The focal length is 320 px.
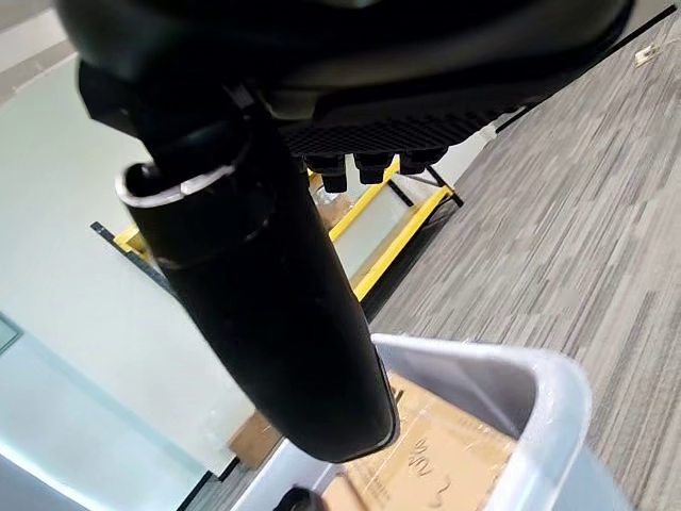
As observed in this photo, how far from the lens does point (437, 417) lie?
0.34 meters

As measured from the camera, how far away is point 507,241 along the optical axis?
1.39 meters

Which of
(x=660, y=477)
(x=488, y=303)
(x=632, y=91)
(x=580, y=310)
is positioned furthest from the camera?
(x=632, y=91)

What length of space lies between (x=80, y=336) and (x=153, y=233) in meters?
2.25

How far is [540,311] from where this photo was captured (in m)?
0.93

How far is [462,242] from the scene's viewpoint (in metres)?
1.74

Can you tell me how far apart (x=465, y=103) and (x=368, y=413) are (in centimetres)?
6.9

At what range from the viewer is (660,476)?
0.47m

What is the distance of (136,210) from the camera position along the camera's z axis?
5.2cm

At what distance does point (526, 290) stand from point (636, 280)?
1.010 feet

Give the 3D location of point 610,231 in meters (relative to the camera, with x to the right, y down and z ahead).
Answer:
(0.814, -0.094, 0.954)

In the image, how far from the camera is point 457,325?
3.915ft

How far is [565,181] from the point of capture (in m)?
1.39

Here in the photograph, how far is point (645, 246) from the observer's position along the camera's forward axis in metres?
0.81

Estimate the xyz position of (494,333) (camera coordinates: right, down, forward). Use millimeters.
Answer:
(488, 220, 999)

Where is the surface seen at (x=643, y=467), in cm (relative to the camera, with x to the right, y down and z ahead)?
(48.3, 32.5, 49.2)

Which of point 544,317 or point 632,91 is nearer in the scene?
point 544,317

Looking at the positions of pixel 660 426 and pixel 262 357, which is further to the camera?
pixel 660 426

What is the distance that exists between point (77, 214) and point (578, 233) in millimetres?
2369

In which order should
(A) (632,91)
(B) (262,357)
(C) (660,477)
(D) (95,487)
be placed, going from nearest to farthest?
(B) (262,357)
(C) (660,477)
(A) (632,91)
(D) (95,487)

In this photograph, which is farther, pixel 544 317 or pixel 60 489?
pixel 60 489

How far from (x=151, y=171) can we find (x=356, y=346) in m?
0.05

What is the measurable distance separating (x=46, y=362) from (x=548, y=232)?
101.88 inches
